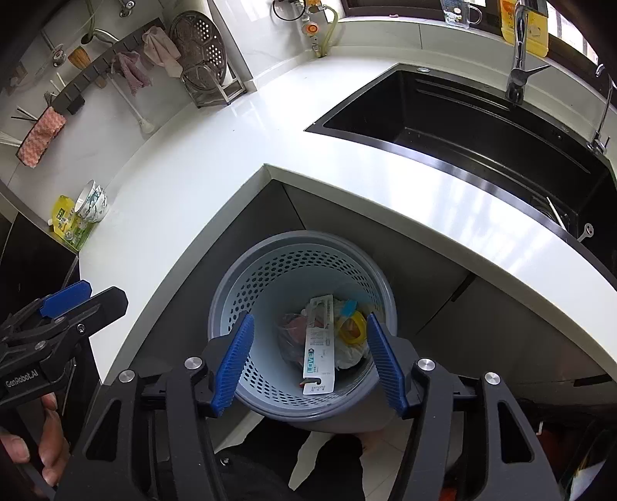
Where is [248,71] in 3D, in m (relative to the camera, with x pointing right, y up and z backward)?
(-0.180, 0.559, -0.509)

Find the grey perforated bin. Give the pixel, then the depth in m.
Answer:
(270,278), 0.416 m

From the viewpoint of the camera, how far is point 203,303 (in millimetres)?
395

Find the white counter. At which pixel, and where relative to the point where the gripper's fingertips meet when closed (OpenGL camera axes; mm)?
(201, 170), offset (-217, 220, -280)

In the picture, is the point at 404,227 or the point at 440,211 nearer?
the point at 440,211

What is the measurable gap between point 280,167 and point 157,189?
32.6cm

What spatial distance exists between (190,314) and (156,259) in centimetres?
11.7

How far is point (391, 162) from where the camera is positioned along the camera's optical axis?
0.283m

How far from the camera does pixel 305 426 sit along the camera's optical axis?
445 millimetres

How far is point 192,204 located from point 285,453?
1.959 ft

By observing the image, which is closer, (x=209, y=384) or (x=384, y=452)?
(x=209, y=384)

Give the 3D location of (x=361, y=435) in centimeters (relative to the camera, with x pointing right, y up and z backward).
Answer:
(19.7, -66.6, -71.7)

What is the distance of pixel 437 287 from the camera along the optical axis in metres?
0.359

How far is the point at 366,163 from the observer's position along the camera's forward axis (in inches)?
11.49

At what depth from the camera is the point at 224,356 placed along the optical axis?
83mm

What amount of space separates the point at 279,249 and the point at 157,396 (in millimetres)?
314

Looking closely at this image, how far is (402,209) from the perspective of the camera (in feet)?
0.806

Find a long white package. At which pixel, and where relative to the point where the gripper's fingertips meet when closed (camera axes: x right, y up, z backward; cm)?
(318, 357), offset (1.4, -12.9, -26.2)

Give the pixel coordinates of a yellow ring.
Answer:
(353,328)

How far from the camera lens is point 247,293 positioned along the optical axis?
0.394 m

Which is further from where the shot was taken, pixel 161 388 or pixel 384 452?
pixel 384 452
